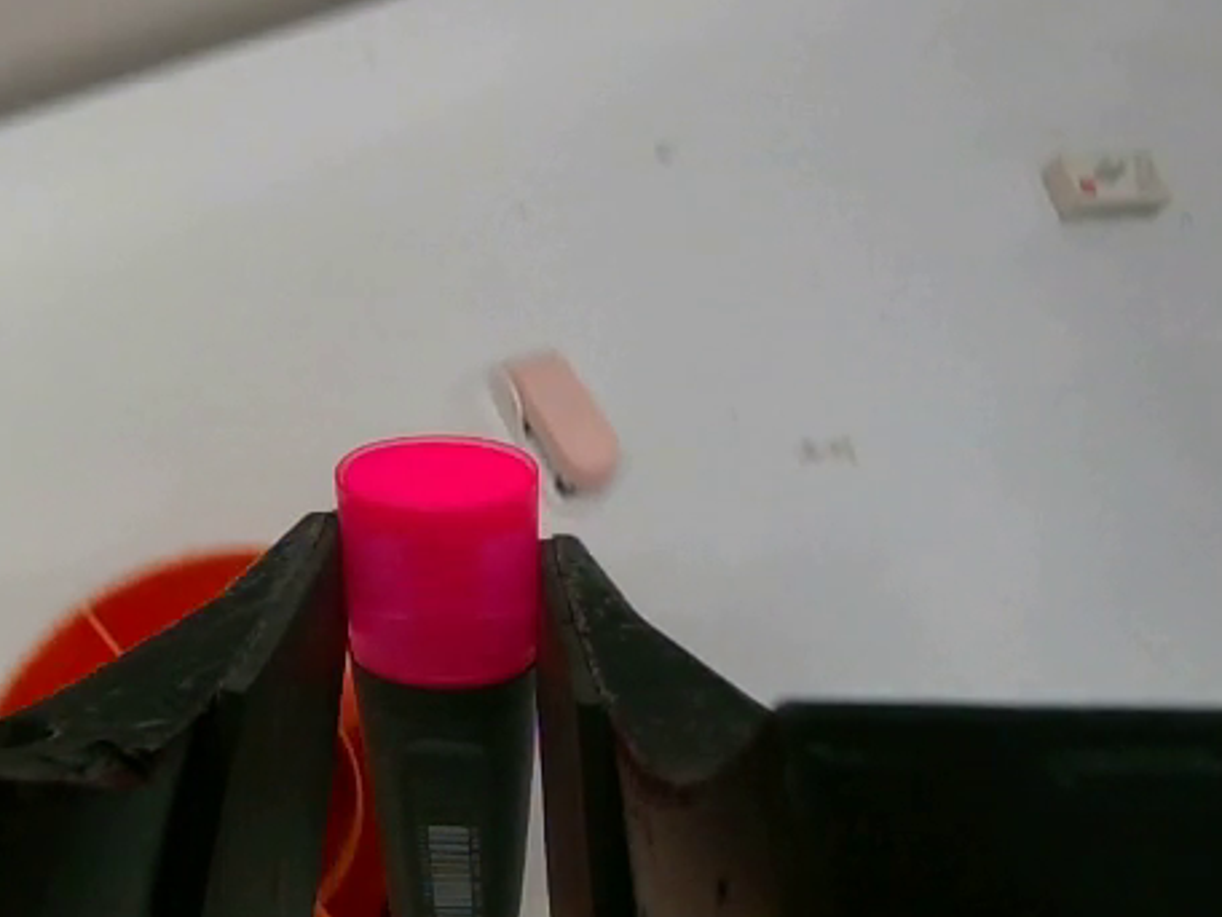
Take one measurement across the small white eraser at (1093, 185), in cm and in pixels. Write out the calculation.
Physical size ~ 5.7 cm
Opposite edges: (1049, 188), (1161, 181)
Size in pixels = sqrt((1161 - 1049)**2 + (188 - 181)**2) = 112 px
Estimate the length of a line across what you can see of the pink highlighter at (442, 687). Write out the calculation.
Physical size ~ 1.5 cm
Opposite edges: (356, 689), (530, 686)
Size in pixels = sqrt((530 - 356)**2 + (689 - 686)**2) = 174 px
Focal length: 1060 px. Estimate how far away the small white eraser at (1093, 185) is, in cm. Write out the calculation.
Distance = focal length * physical size / size in pixels = 1060 * 5.7 / 112 = 53.9 cm
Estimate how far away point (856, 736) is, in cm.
3.3
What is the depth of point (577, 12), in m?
0.550
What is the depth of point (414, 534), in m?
0.126
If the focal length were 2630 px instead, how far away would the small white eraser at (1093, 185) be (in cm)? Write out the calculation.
Distance = focal length * physical size / size in pixels = 2630 * 5.7 / 112 = 133.8 cm
